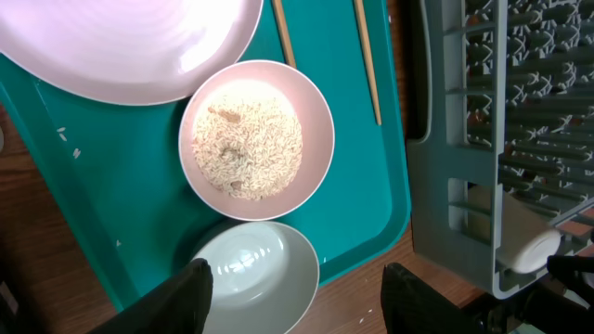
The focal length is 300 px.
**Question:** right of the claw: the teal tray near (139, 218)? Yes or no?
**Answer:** No

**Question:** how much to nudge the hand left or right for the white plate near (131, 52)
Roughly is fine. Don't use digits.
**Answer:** Left by one hundred twenty millimetres

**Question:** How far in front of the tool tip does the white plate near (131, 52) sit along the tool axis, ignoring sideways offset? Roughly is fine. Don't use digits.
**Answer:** One hundred sixty millimetres

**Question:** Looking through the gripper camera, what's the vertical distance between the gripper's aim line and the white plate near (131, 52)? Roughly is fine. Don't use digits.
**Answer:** Up by fifty-two millimetres

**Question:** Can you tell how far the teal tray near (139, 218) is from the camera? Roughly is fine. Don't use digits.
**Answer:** Two hundred forty-seven millimetres

